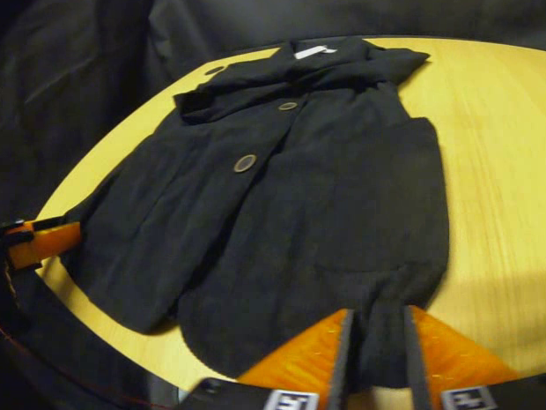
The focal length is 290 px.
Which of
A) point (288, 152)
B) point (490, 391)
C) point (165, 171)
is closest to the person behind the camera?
point (490, 391)

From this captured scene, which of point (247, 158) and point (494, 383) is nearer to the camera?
point (494, 383)

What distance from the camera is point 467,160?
0.664 feet

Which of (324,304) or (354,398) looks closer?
(354,398)

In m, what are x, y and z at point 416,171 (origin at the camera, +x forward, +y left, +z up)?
(0.194, -0.104, 0.030)

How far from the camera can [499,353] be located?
96 millimetres

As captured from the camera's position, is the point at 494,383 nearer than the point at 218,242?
Yes

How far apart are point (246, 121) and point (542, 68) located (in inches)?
21.25

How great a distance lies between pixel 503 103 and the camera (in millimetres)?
251

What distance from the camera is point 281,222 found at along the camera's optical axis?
206mm

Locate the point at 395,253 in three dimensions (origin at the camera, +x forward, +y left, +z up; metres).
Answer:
(0.156, -0.071, -0.032)

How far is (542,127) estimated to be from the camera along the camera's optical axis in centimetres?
20.1

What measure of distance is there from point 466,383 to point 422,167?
0.580ft

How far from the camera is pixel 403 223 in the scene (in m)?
0.168

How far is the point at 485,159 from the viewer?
0.197m

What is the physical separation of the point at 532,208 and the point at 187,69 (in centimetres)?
124.6

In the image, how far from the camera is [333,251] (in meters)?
0.172

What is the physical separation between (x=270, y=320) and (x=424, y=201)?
5.16 inches

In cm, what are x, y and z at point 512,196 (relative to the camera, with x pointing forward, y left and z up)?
(16.0, -17.3, 1.1)

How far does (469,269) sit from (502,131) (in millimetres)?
187

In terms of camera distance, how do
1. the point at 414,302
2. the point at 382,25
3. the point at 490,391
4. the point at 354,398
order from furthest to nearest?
1. the point at 382,25
2. the point at 414,302
3. the point at 354,398
4. the point at 490,391

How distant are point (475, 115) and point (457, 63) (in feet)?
0.724

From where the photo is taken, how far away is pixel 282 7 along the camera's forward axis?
2.488ft
